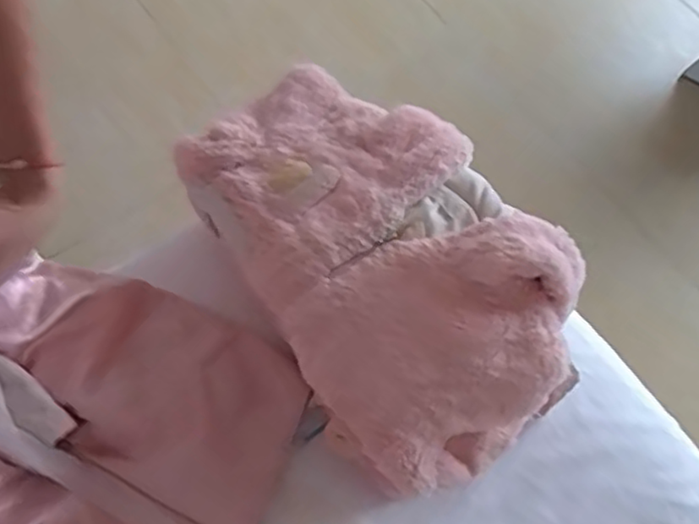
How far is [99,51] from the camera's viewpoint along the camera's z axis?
56.68 inches

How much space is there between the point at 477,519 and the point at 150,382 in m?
0.36

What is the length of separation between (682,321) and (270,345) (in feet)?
3.47

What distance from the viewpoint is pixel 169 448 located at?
0.66m

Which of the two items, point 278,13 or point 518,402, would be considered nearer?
point 518,402

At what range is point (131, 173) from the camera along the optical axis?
1.35 m

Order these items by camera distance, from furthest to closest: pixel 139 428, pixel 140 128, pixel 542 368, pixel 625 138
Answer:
pixel 625 138 > pixel 140 128 > pixel 139 428 > pixel 542 368

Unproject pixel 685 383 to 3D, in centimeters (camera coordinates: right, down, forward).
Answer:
(70.2, 25.3, 141.5)

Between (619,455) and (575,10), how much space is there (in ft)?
4.19

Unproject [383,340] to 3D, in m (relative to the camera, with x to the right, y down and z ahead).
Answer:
(0.029, 0.067, 0.577)

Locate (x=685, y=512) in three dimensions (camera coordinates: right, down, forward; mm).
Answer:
(358, 267, 723)

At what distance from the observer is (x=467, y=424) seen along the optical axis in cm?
57.7

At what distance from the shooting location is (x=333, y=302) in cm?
58.9

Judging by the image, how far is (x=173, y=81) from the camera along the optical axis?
57.15 inches

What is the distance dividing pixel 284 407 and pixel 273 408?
12 millimetres

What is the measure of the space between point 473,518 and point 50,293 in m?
0.48

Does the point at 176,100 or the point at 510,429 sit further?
the point at 176,100

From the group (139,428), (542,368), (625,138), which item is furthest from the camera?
(625,138)

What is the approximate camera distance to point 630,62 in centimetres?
161.7

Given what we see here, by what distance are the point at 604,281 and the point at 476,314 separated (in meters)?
1.03

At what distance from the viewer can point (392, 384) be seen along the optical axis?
57.1 centimetres

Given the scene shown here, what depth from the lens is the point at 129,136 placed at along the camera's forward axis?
138.8 cm

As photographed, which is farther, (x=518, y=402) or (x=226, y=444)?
(x=226, y=444)
